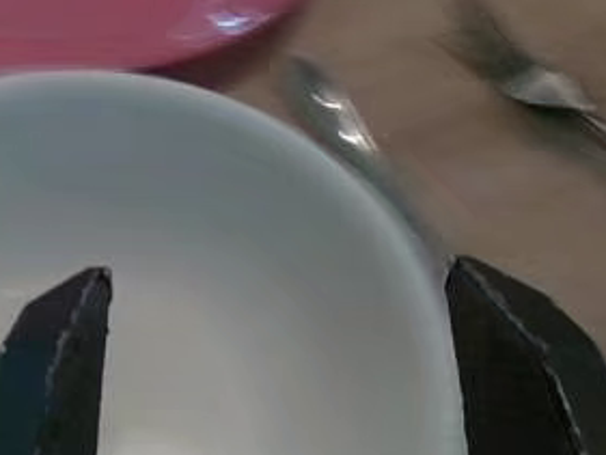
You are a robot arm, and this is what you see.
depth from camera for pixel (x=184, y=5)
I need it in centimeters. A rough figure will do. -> 31cm
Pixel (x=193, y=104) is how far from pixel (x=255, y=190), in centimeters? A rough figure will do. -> 3cm
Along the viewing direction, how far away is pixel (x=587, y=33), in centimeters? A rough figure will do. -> 35cm
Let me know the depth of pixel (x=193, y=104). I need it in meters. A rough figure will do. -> 0.21m
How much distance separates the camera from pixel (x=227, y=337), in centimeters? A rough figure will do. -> 21cm
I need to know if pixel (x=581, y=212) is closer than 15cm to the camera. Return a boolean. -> false
